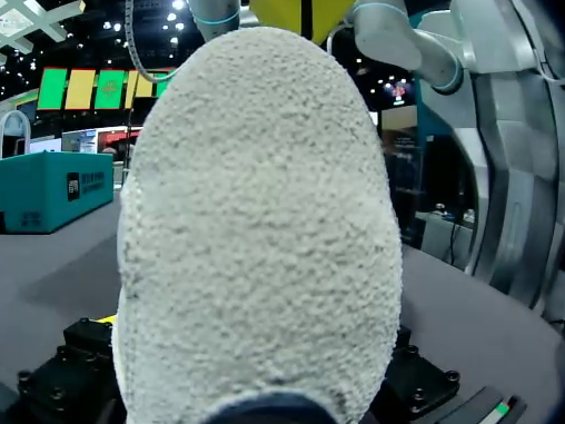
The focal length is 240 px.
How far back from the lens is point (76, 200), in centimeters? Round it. Somewhere near 34cm.
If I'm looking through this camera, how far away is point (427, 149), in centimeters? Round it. It's about 115cm away.
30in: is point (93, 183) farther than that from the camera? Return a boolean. False
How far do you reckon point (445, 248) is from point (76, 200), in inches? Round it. It comes to 53in.
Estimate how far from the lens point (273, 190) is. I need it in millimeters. Around 45mm.
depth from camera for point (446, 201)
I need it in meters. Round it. Maybe 1.09m.
